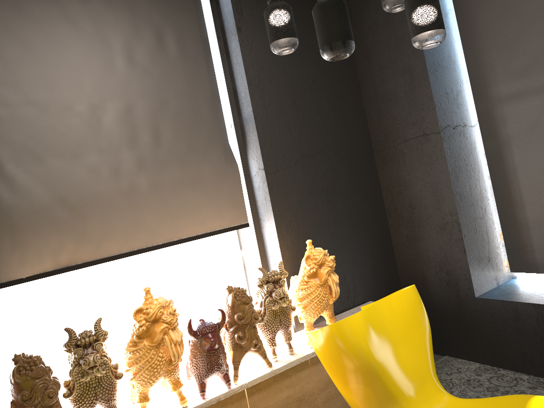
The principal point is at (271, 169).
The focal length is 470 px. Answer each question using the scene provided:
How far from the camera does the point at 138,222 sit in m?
3.03

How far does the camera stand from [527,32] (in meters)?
3.21

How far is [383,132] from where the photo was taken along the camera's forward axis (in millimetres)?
3834

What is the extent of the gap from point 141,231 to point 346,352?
5.01 feet

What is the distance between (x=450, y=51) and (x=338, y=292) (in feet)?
6.64

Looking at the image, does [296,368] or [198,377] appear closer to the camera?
[198,377]

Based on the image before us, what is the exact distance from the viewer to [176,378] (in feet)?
7.93

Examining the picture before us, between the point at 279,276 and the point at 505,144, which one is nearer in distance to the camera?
the point at 279,276

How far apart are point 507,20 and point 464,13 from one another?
353mm

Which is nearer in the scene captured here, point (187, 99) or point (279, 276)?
point (279, 276)

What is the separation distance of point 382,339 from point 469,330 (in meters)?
1.50

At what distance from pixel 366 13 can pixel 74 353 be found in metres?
3.16

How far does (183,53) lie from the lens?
3371 millimetres

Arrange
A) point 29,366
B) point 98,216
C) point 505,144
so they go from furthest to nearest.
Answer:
point 505,144 → point 98,216 → point 29,366

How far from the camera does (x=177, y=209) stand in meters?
3.19

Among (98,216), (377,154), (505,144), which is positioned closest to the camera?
(98,216)

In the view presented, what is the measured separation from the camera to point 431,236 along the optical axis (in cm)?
359

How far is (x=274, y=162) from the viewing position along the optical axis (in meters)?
3.40

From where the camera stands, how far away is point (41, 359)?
2.09 metres

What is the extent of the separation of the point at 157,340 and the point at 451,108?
259cm

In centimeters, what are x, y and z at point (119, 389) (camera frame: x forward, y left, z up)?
(278, 90, -130)

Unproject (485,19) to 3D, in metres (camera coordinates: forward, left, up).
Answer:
(3.44, -1.56, 1.10)

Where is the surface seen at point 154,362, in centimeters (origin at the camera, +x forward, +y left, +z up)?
(230, 57, -94)
